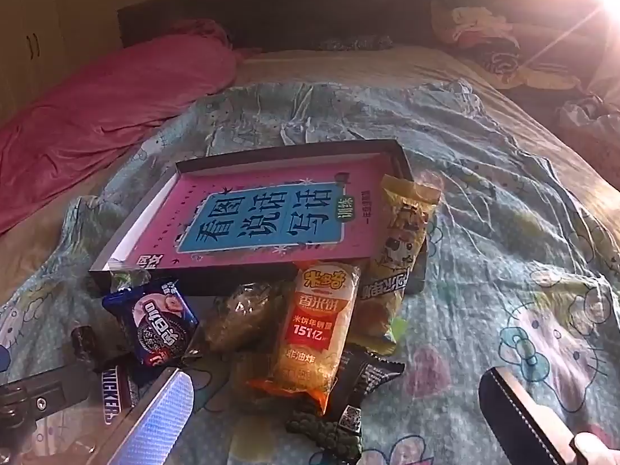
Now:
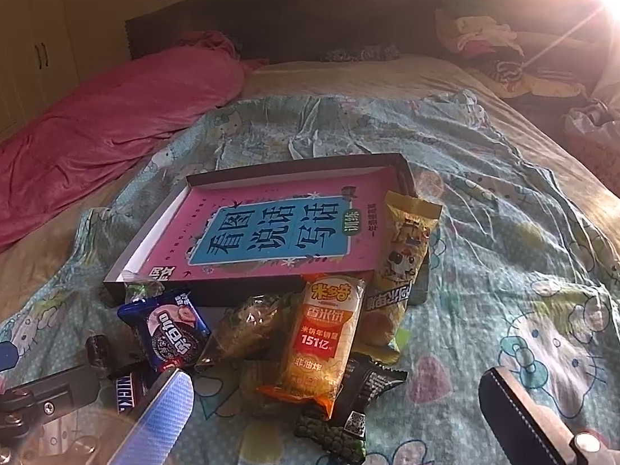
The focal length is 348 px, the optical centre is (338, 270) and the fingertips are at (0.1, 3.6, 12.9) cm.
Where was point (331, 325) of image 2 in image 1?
[325, 315]
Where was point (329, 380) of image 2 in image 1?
[323, 372]
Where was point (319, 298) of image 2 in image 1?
[312, 286]
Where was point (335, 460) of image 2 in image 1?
[329, 457]
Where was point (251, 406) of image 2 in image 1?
[241, 400]
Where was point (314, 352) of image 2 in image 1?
[306, 343]
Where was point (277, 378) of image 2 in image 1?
[269, 371]
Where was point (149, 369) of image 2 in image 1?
[136, 362]
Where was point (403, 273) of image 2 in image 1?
[400, 260]
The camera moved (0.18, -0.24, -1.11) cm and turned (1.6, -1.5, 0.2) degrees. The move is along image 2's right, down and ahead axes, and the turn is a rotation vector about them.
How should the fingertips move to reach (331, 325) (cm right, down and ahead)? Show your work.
Match in image 1: (325, 315)
Lens distortion: small
Without the rotation = (325, 315) rotated by (-1.6, 1.5, -0.2) degrees = (334, 325)
Shift in x = 334 - 331 = 3 px, too small to triangulate
Depth by eye ~ 21.0 cm
Right of the camera = (x - centre x) * depth / focal length = (331 - 338) * 21.0 / 348 = -0.4 cm
Down from the camera = (y - centre y) * depth / focal length = (325 - 270) * 21.0 / 348 = 3.3 cm
Offset = (right, down, depth) - fingertips = (-0.4, 3.3, 21.0) - (0.1, 3.6, 12.9) = (-0.5, -0.3, 8.1) cm
If I closed now, would that point be between the fingertips? no
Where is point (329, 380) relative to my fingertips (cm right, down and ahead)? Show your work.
Match in image 1: (323, 372)
Lens distortion: small
Without the rotation = (323, 372) rotated by (-1.6, 1.5, -0.2) degrees = (332, 383)
Shift in x = 332 - 329 = 3 px, too small to triangulate
Depth by eye ~ 18.9 cm
Right of the camera ~ -0.5 cm
Down from the camera ~ 6.2 cm
Offset = (right, down, depth) - fingertips = (-0.5, 6.2, 18.9) - (0.1, 3.6, 12.9) = (-0.6, 2.6, 6.0) cm
If I closed now, would that point be between the fingertips? no
